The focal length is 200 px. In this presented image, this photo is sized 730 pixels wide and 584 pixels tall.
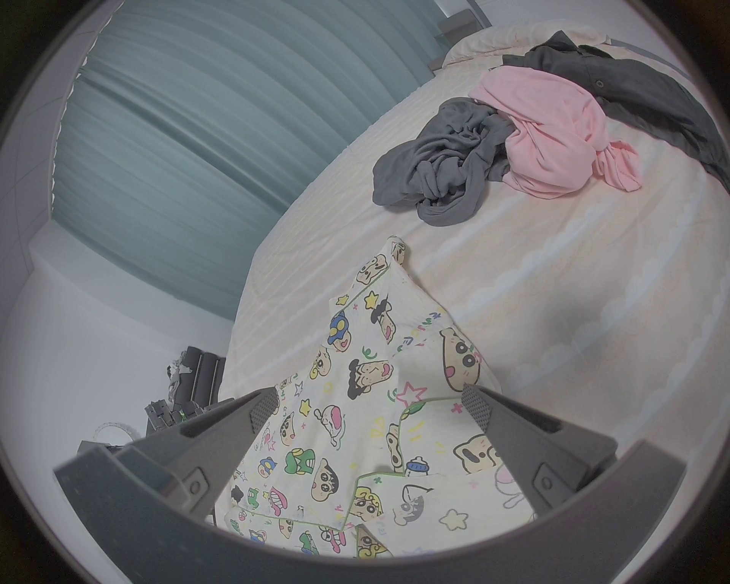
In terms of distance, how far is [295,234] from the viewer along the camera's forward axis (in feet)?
2.21

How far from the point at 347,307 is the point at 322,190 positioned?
2.101 ft

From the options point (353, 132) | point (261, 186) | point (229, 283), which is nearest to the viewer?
point (353, 132)

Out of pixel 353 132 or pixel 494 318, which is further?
pixel 353 132

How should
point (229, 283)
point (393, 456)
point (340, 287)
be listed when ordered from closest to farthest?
point (393, 456) < point (340, 287) < point (229, 283)

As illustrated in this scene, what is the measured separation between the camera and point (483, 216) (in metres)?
0.20

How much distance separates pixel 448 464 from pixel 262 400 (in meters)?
0.14

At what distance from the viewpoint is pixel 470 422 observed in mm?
108

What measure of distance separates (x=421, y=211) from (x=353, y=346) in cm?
19.1

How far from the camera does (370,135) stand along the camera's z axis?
693 millimetres

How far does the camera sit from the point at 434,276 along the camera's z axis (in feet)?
0.69

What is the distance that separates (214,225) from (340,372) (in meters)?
1.70

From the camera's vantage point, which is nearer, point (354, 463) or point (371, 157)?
point (354, 463)

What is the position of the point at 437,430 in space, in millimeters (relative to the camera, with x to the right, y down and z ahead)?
(52, 99, 119)

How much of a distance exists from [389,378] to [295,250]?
0.51 m

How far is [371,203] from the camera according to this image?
0.38 m

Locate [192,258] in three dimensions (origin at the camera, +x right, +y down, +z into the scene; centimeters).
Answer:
(-157.3, -31.4, 142.9)

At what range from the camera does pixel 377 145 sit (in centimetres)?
55.8

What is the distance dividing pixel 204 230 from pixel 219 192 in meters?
0.38

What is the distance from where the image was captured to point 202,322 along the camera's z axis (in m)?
1.81

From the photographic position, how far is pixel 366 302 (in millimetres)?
250

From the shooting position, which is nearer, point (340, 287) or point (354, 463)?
point (354, 463)

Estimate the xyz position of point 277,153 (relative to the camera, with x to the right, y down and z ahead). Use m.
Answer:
(-0.556, -0.895, 1.039)
